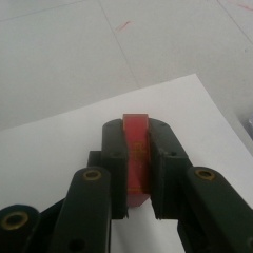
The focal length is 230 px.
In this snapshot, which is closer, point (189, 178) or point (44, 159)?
point (189, 178)

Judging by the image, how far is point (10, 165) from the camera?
5.06 inches

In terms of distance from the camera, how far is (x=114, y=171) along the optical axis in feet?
0.254

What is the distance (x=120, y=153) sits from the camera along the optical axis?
80mm

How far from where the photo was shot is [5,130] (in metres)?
0.137

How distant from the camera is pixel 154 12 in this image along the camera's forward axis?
0.185 meters

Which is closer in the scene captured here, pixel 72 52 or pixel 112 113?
pixel 112 113

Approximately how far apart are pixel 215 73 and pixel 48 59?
0.388ft

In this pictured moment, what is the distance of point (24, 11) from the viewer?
18.4 centimetres

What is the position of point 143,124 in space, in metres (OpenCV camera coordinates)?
(0.008, -0.001, 0.102)

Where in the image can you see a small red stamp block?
[135,153]

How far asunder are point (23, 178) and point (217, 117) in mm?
120

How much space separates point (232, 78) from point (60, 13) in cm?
14.1

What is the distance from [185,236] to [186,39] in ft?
0.468

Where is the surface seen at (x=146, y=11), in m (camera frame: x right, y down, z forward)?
(0.016, -0.093, 0.185)

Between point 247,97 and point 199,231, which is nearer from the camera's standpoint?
point 199,231

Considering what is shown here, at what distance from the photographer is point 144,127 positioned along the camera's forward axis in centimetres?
10.1

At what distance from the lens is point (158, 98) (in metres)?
0.150
